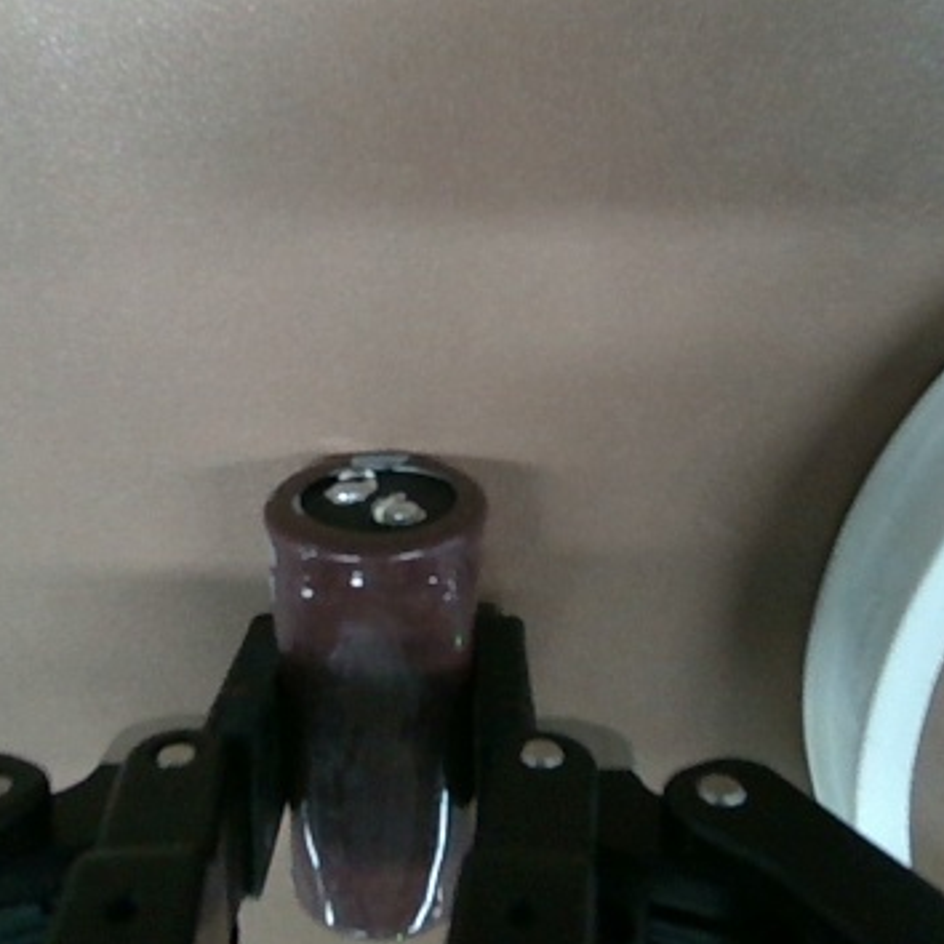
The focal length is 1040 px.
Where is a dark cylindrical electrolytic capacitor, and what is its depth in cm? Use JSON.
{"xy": [377, 532], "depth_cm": 13.4}
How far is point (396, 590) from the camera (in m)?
0.131
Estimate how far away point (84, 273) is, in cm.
14.6
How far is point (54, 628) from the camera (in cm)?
16.3
